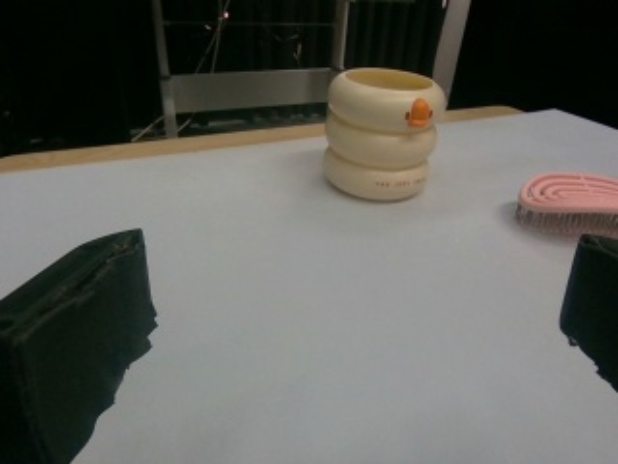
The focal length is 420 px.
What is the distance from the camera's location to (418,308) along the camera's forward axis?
0.871 feet

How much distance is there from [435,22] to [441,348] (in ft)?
7.492

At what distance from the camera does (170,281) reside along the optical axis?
0.899ft

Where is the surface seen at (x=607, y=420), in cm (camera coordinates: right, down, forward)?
(14.9, 9.4, 20.4)

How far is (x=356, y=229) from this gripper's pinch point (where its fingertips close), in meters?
0.230

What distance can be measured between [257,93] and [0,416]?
1.871 metres

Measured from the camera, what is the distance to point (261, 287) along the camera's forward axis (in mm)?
275

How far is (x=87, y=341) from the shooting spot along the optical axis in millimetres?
69

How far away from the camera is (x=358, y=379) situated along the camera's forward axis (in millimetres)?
217

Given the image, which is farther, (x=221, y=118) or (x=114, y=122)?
(x=221, y=118)

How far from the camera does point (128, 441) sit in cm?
18.3

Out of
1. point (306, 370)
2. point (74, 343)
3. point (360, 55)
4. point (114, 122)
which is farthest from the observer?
point (360, 55)

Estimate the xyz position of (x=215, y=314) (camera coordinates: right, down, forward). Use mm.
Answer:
(-56, 49, 252)

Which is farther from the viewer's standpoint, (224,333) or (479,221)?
(479,221)

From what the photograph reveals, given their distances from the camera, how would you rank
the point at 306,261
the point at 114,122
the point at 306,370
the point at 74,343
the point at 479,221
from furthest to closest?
1. the point at 114,122
2. the point at 479,221
3. the point at 306,261
4. the point at 306,370
5. the point at 74,343

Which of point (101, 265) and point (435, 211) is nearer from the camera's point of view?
point (101, 265)

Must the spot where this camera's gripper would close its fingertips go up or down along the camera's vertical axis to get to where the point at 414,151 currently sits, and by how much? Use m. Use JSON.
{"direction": "up", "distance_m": 0.076}

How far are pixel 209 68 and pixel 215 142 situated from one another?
152.1 centimetres

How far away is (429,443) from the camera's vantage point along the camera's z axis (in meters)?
0.189

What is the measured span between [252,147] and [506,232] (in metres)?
0.280

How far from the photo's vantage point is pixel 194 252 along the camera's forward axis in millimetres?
302

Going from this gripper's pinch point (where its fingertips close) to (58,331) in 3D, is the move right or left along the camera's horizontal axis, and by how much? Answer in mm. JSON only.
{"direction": "left", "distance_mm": 49}

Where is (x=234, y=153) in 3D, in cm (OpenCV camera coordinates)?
(-8.1, -8.5, 45.8)

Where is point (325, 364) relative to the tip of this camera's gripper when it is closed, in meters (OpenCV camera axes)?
(-0.003, 0.063, 0.111)

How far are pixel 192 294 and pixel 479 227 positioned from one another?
0.241 meters

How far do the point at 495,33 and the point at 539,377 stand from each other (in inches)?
60.06

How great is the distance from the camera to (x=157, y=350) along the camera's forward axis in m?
0.226
